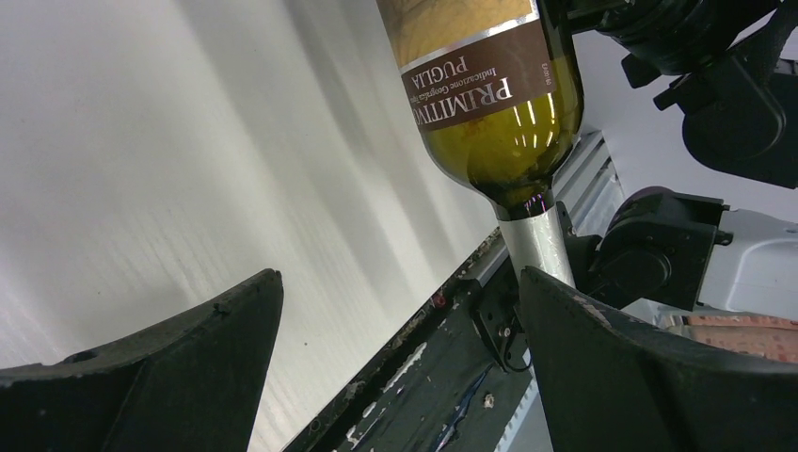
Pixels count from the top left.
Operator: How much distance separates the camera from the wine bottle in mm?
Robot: About 150 mm.
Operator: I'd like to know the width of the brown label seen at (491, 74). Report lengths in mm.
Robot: About 26 mm.
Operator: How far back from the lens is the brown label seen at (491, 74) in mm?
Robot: About 152 mm.
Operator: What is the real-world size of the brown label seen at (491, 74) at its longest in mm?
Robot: About 58 mm.
